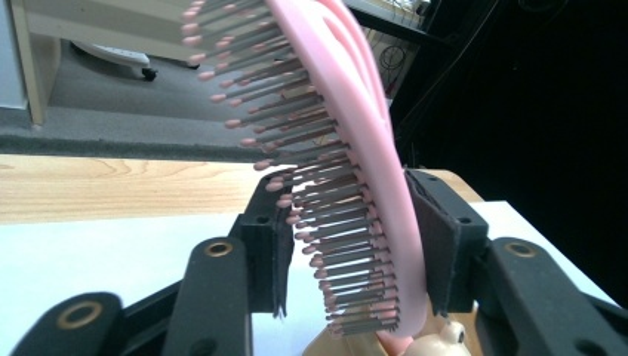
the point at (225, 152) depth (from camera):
139.6 centimetres
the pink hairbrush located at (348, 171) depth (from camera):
8.2 centimetres
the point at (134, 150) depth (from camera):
121.7 centimetres
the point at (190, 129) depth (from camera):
141.7 centimetres
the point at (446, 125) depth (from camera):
140.2 centimetres
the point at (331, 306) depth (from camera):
9.1 centimetres
